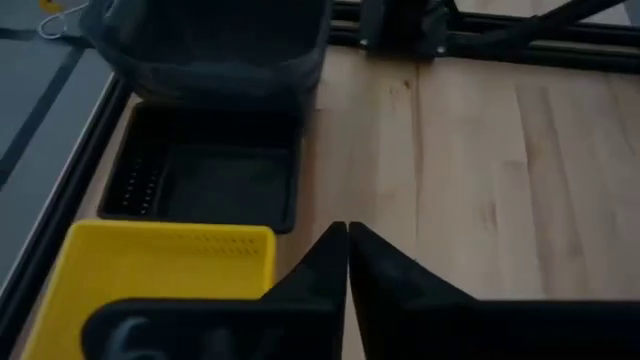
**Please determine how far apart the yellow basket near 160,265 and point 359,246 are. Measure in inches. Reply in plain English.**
Straight line: 10.4 in.

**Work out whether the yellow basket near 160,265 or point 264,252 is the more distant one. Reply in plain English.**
The yellow basket near 160,265 is the farther one.

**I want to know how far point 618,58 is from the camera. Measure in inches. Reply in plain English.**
About 17.7 in from the camera.

